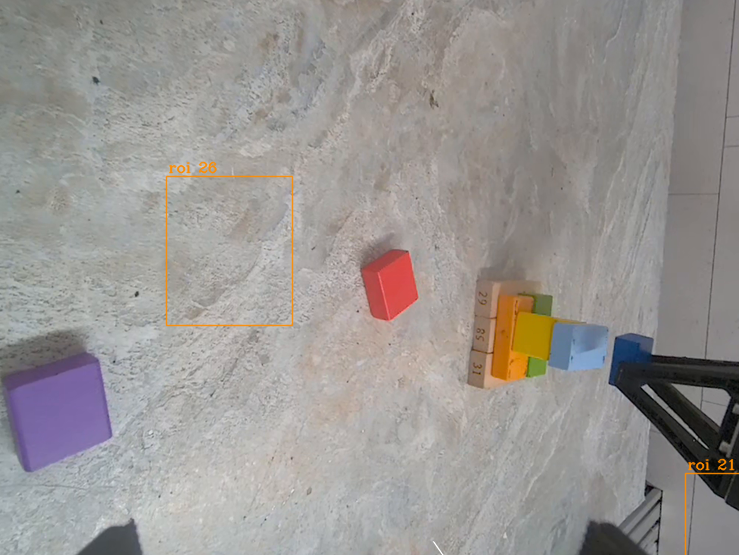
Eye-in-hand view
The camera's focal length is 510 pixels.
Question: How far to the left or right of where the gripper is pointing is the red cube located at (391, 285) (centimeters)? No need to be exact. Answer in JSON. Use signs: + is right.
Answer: {"right_cm": 2}

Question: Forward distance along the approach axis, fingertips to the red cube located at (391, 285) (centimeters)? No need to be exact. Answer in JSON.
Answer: {"value_cm": 20}

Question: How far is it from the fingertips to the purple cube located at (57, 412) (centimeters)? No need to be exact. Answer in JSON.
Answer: {"value_cm": 14}

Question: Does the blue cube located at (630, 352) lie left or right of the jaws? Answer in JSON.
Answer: {"value": "right"}

